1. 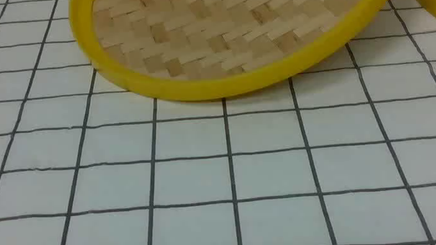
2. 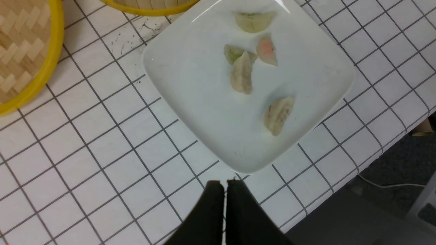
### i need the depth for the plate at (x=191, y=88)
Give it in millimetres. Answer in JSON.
{"result_mm": 425}

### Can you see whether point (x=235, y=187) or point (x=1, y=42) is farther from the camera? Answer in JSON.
{"result": "point (x=1, y=42)"}

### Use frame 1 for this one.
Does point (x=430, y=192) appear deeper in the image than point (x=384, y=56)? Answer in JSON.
{"result": false}

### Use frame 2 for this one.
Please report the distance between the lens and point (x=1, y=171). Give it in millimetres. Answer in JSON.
{"result_mm": 395}

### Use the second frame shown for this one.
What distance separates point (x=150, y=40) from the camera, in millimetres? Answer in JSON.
{"result_mm": 438}

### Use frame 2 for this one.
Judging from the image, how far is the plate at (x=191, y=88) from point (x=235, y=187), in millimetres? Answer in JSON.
{"result_mm": 330}

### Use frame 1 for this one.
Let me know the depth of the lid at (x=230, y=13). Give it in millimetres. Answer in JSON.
{"result_mm": 459}

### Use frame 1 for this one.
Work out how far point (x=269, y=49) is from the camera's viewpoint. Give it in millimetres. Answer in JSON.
{"result_mm": 405}

